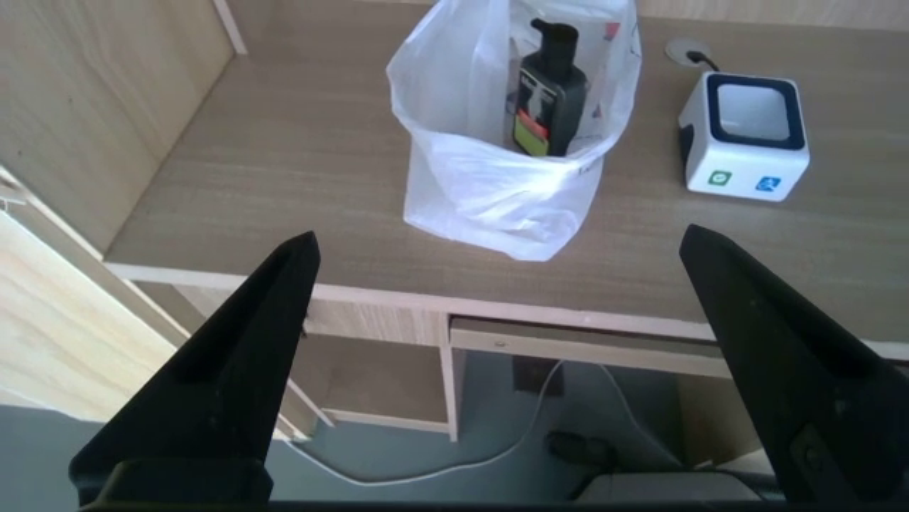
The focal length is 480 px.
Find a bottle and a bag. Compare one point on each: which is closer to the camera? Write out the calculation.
Bottle: at (550, 80), depth ≈ 39.9 cm
Bag: at (500, 199), depth ≈ 35.4 cm
Depths: 35.4 < 39.9
Closer: bag
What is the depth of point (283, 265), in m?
0.11
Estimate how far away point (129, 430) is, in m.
0.07
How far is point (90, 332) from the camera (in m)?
0.53
